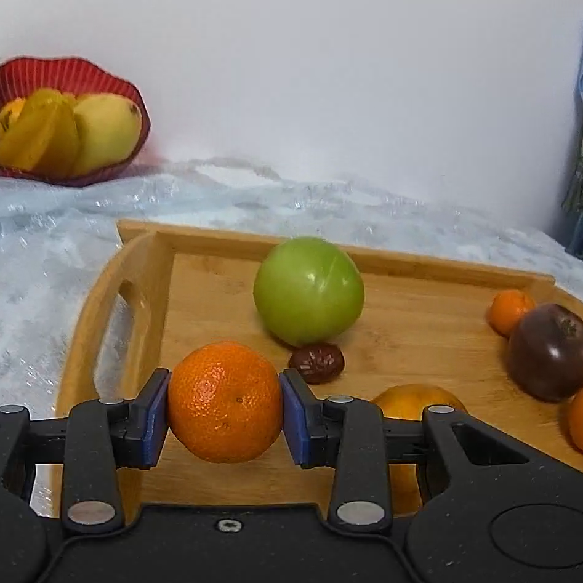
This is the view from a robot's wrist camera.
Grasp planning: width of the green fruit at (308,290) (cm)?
5.8
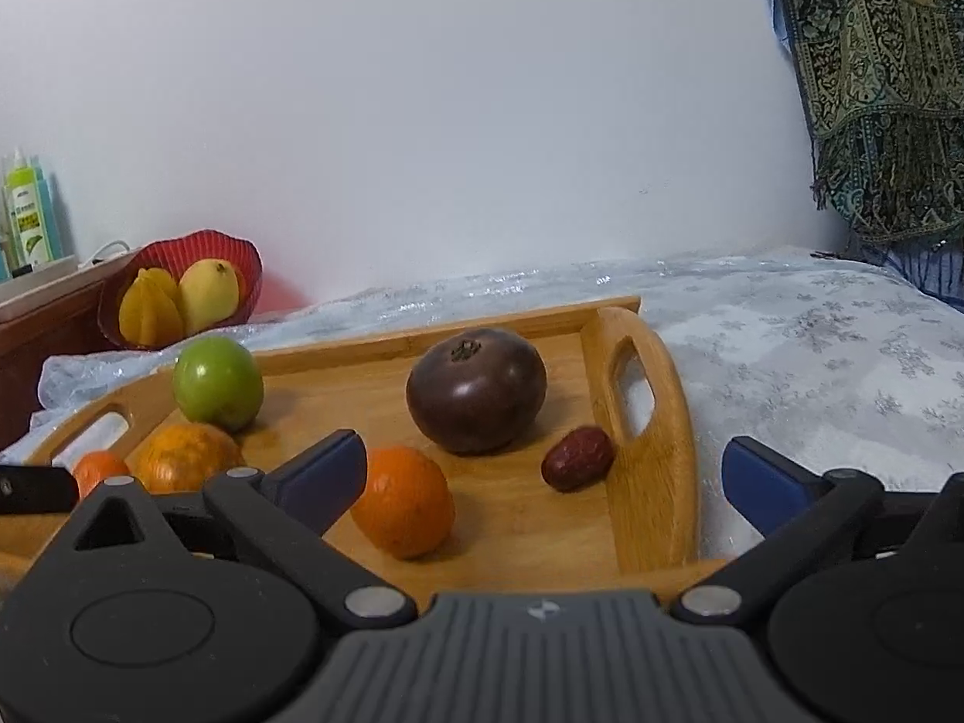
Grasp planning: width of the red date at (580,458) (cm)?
2.1
